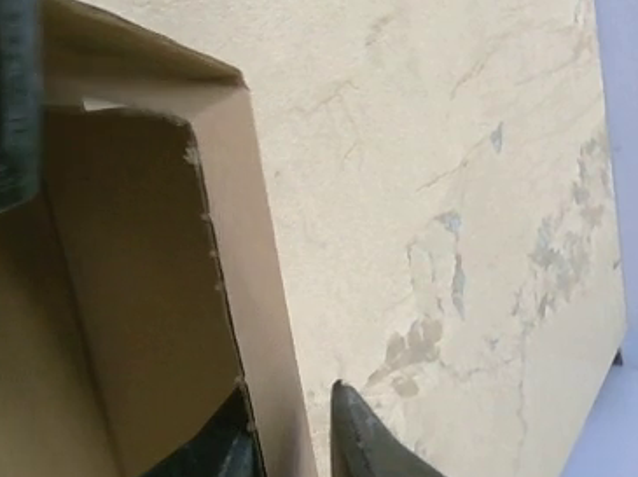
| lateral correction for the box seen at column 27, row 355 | left |
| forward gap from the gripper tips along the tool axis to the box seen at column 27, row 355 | 41 millimeters |
